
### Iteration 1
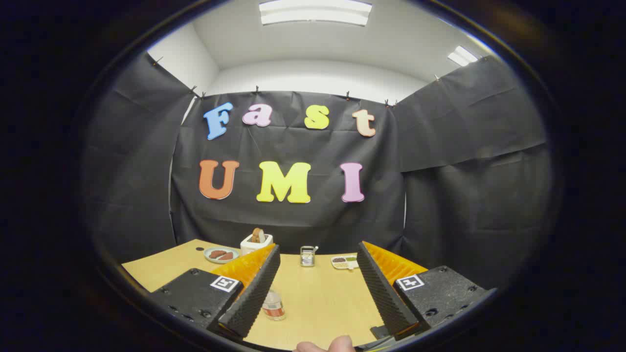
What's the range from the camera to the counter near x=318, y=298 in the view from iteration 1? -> Approximately 419 mm
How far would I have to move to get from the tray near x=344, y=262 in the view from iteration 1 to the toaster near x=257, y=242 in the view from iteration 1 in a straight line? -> Approximately 445 mm

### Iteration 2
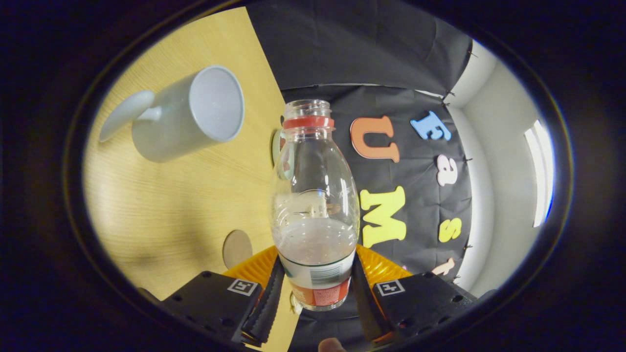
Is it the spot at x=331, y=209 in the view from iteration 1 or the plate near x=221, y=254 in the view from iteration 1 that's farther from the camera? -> The spot at x=331, y=209 in the view from iteration 1

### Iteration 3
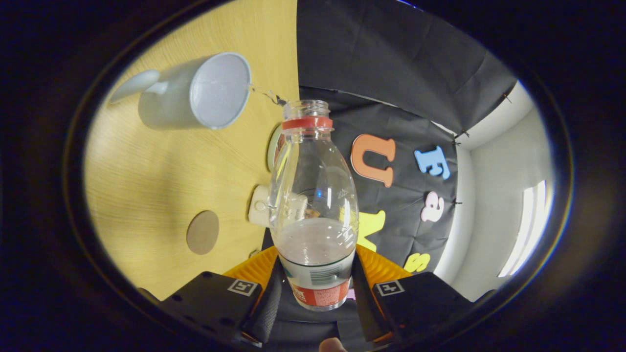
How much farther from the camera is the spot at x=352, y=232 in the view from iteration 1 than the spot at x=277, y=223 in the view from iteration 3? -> 894 mm

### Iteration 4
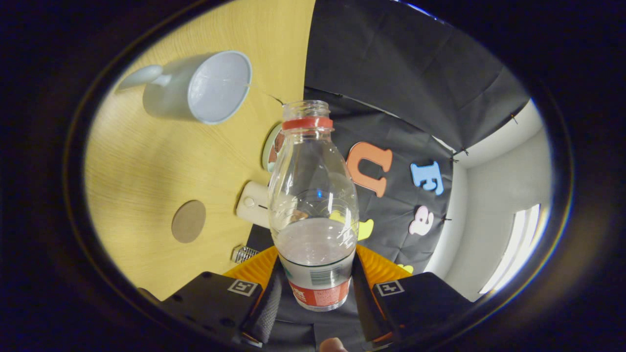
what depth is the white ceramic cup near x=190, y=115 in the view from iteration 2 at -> Approximately 76 mm
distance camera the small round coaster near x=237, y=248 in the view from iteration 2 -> Approximately 273 mm
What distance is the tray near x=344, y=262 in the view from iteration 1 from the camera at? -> Approximately 701 mm
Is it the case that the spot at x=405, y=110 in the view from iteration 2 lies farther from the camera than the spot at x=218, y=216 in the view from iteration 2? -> Yes
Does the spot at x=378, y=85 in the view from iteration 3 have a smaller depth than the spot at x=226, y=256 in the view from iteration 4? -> No
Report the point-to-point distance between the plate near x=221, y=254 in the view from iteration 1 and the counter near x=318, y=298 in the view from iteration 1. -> Approximately 587 mm
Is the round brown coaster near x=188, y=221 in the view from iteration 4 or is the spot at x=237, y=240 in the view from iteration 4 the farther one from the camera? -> The spot at x=237, y=240 in the view from iteration 4
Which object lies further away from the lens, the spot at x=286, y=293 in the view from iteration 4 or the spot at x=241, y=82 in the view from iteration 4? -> The spot at x=286, y=293 in the view from iteration 4
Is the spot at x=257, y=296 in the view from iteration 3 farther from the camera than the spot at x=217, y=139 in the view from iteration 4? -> No
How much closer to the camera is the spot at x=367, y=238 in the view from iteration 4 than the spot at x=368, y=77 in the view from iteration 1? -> 569 mm
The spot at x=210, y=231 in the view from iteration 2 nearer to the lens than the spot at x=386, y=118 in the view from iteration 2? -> Yes
